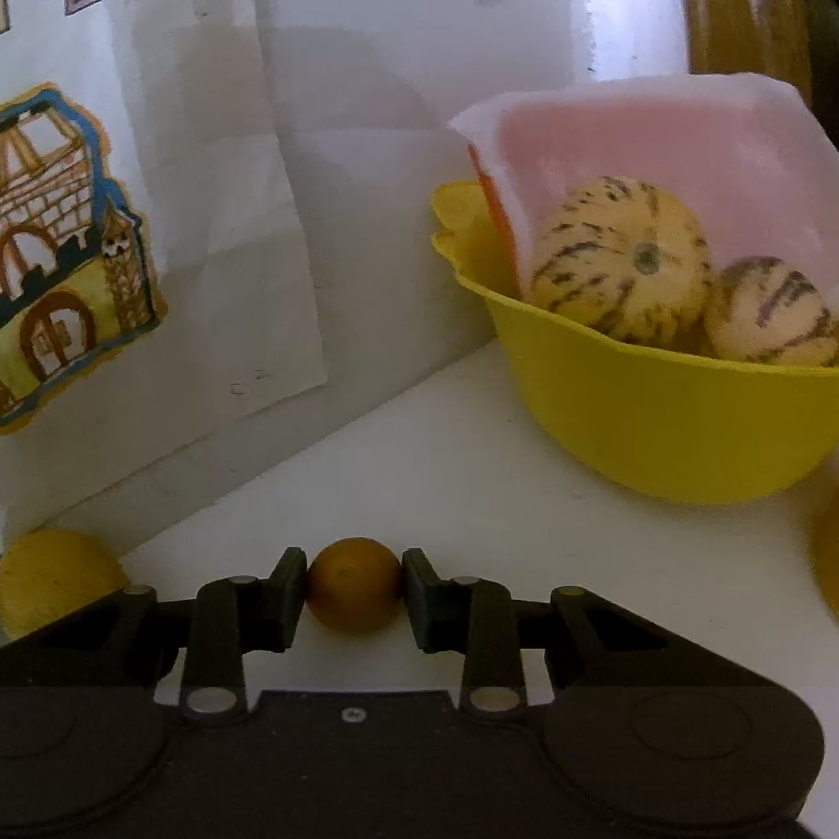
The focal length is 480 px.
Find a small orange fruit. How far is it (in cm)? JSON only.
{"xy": [353, 585], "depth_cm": 12.6}
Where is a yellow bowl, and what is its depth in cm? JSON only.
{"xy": [671, 440], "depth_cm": 12.0}
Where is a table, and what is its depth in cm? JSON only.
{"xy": [479, 489], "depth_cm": 19.1}
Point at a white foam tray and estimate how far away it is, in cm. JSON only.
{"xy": [671, 148], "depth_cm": 11.3}
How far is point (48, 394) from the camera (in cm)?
13.9
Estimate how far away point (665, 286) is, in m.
0.096
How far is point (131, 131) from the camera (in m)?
0.116
